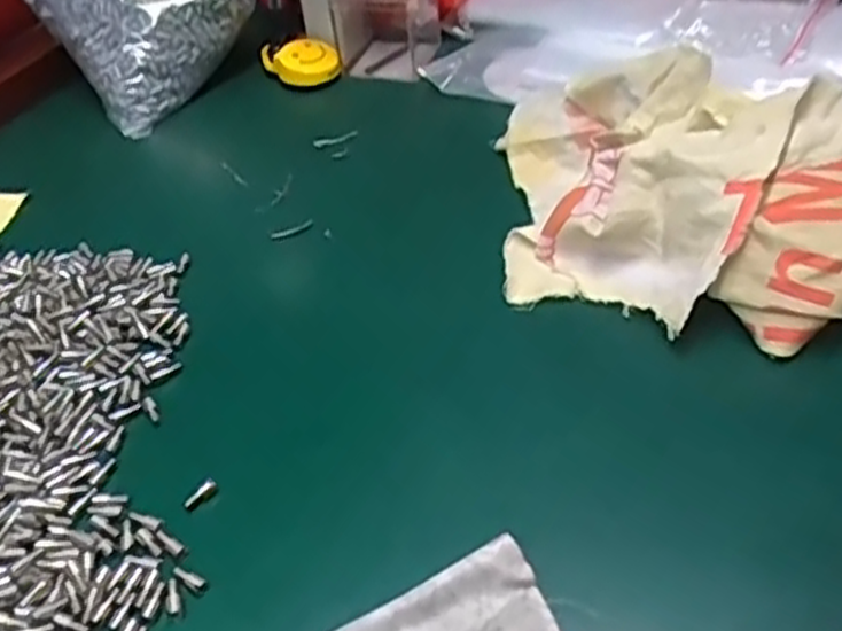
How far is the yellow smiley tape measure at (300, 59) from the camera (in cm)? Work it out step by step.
Opposite edges: (264, 69), (338, 54)
Real span ≈ 5.1 cm
Span in pixels = √((338 - 264)² + (69 - 54)²) = 76 px
Focal length ≈ 900 px
Distance from the camera = focal length · real span / span in pixels = 900 · 5.1 / 76 = 60.4 cm
